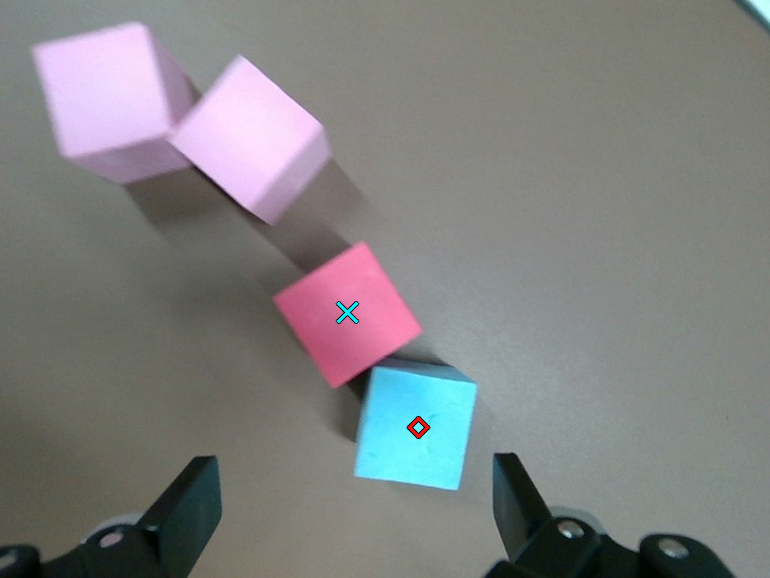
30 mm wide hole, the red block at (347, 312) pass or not No.
